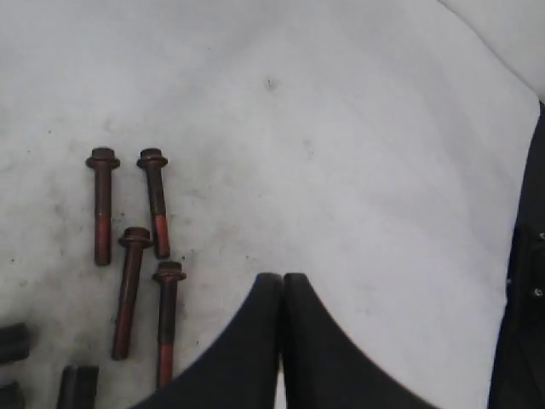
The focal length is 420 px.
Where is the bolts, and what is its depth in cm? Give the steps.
Location: (102, 209)
Opposite edges: (103, 147), (103, 266)
Size in the image = 266 - 147 = 119 px
Actual size: about 7.6 cm
Distance = focal length * actual size / size in the image = 420 * 7.6 / 119 = 26.8 cm
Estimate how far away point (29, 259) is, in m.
0.237
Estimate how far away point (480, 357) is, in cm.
34.3
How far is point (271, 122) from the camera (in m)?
0.356
